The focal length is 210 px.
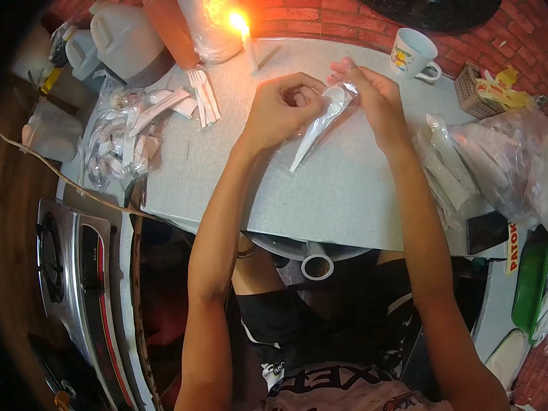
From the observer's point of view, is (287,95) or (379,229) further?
(379,229)

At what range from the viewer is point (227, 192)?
28.8 centimetres

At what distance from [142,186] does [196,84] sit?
0.769 feet

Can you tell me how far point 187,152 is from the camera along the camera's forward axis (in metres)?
0.364

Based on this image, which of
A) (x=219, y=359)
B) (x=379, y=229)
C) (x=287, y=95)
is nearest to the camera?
(x=219, y=359)

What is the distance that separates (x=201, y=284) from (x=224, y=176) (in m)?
0.164

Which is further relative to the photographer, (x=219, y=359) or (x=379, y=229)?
(x=379, y=229)

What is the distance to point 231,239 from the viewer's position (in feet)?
0.992

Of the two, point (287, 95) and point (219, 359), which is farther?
point (287, 95)

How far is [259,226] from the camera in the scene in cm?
33.4

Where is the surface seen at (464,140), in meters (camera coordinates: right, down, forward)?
(0.351, -0.128, 0.258)

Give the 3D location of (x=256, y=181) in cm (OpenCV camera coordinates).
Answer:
(-2.8, -3.8, 32.8)

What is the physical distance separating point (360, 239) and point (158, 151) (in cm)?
41.1

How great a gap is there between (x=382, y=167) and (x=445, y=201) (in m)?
0.139

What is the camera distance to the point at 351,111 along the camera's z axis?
0.331m

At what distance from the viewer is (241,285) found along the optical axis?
453mm

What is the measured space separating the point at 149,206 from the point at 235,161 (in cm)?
21.6

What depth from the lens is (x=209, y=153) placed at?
35.8 centimetres

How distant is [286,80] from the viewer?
0.777ft

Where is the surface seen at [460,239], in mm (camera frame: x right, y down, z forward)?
(344, 63, 271)

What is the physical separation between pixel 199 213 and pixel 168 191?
8.0 centimetres

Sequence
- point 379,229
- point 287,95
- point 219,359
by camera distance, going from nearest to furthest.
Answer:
point 219,359
point 287,95
point 379,229

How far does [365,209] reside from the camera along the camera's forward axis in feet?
1.037
